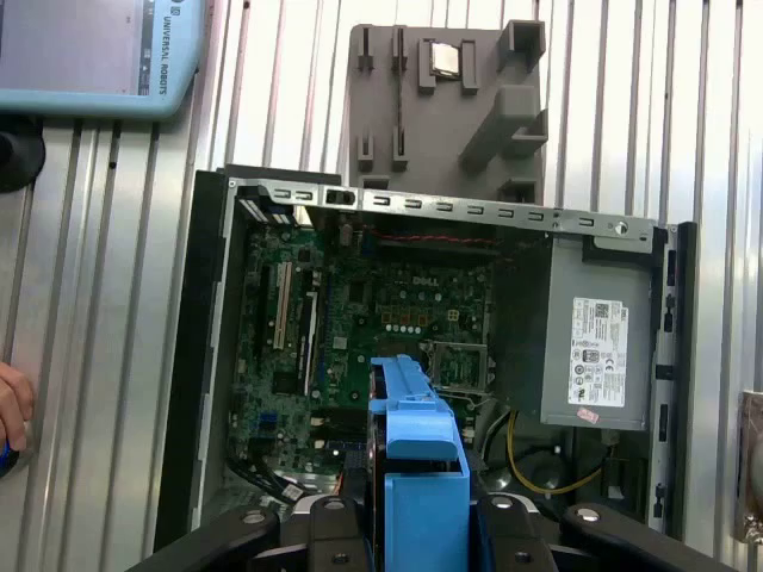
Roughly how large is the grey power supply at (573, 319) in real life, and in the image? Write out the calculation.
Actual size ≈ 13.7 cm
Opposite edges: (567, 424), (579, 238)
Size in the image = √((579 − 567)² + (424 − 238)²) = 186 px
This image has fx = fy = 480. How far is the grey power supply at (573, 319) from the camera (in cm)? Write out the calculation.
Distance = focal length × actual size ÷ size in the image = 480 × 13.7 ÷ 186 = 35.4 cm
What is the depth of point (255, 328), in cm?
46.7
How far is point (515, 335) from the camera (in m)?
0.41
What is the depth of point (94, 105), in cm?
46.2
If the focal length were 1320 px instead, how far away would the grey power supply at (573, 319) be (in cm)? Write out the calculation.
Distance = focal length × actual size ÷ size in the image = 1320 × 13.7 ÷ 186 = 97.2 cm
